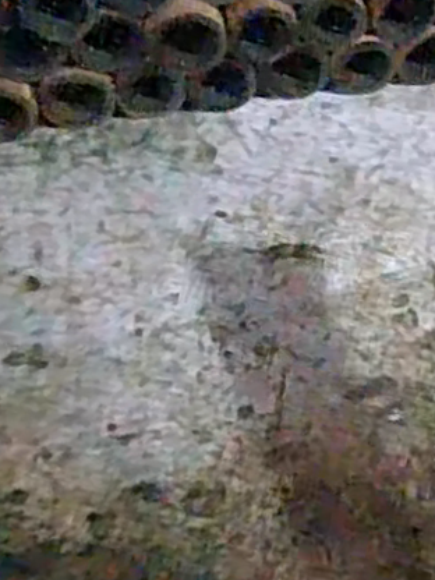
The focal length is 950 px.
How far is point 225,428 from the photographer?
0.566 meters

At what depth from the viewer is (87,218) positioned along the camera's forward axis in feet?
2.224

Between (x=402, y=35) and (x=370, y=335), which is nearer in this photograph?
(x=370, y=335)

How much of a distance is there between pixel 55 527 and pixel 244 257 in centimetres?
21.2

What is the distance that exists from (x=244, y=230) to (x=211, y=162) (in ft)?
0.244

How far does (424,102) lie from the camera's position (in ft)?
2.408

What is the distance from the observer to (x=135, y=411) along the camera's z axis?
577 mm

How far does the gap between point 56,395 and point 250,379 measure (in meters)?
0.115

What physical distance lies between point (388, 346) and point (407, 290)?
0.047 meters

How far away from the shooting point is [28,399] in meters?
0.590

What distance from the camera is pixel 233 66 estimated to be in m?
0.718

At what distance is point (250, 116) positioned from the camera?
734 millimetres

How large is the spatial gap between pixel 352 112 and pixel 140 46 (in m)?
0.173

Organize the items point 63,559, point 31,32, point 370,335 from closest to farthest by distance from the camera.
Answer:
point 63,559, point 370,335, point 31,32

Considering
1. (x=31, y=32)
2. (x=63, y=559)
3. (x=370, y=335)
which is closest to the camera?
(x=63, y=559)

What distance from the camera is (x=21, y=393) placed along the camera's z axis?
59.2cm

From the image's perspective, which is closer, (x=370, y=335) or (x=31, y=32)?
(x=370, y=335)

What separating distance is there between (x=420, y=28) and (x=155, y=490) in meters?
0.401

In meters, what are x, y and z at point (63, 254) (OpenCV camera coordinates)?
(-0.104, -0.025, 0.657)

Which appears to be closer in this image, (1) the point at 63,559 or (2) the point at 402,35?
(1) the point at 63,559

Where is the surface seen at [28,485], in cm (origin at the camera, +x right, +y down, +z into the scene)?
(-10.2, 10.5, 55.0)

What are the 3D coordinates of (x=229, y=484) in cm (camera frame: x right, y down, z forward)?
(0.7, 10.6, 54.5)

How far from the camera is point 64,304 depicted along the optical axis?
63.3 centimetres
